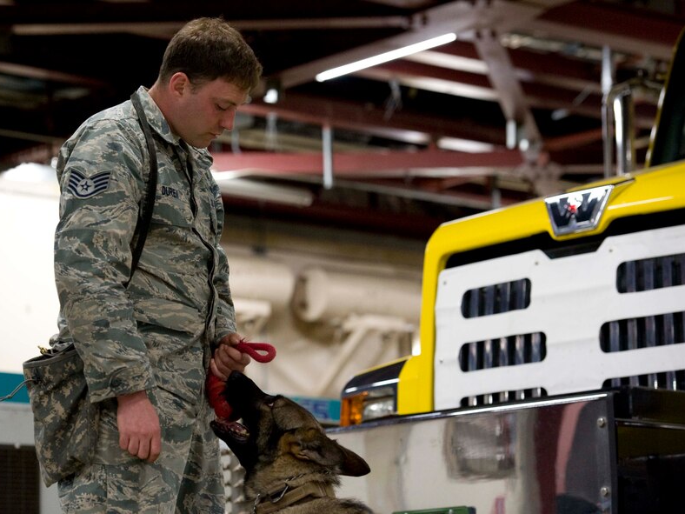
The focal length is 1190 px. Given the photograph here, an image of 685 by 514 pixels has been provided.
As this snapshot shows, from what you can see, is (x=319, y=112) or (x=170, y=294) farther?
(x=319, y=112)

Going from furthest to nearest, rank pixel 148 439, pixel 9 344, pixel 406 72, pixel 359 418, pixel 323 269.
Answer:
pixel 323 269, pixel 406 72, pixel 9 344, pixel 359 418, pixel 148 439

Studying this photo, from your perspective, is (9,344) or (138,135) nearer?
(138,135)

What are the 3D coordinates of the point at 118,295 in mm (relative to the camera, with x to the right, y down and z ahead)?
(-563, 96, 2997)

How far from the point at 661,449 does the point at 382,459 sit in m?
1.14

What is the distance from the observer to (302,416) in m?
4.17

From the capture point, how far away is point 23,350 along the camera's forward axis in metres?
9.33

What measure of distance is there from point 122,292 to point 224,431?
104 cm

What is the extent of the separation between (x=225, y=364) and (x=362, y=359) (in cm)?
1205

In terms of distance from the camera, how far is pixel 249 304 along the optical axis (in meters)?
14.2

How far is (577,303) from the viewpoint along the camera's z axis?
183 inches

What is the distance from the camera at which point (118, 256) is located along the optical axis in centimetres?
304

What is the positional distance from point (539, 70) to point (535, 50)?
892 millimetres

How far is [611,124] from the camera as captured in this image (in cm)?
608

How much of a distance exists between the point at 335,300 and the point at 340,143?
199 cm

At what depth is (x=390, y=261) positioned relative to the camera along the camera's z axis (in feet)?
53.5

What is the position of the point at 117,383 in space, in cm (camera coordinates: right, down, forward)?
(-56, 32, 296)

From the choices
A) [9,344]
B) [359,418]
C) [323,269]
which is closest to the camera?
[359,418]

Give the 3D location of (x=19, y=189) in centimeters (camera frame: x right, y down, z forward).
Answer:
(-268, -56, 988)

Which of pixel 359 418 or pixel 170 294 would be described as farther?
pixel 359 418

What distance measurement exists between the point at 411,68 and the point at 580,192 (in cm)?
680

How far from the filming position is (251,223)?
15108mm

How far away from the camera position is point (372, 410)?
540cm
